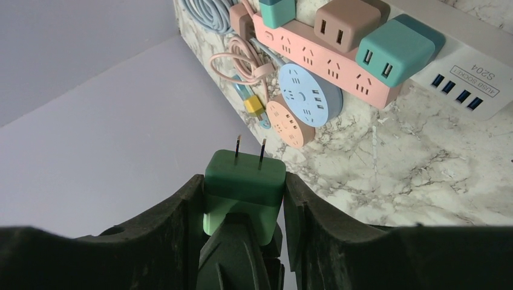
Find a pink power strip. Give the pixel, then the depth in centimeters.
(326, 60), 30.7 cm

